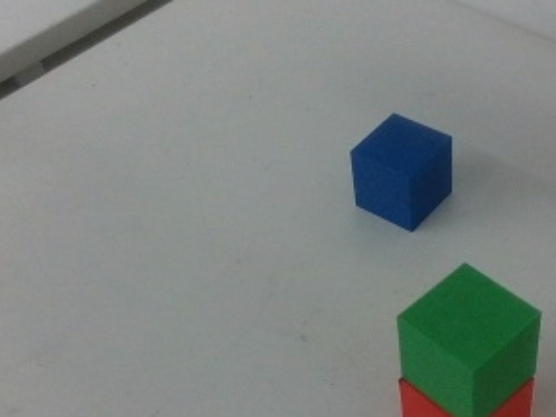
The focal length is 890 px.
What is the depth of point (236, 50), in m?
0.764
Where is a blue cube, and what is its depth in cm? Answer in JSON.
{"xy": [401, 156], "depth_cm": 58.0}
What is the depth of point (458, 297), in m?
0.439
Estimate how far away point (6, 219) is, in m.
0.656
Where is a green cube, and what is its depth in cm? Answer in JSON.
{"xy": [466, 327], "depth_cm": 42.7}
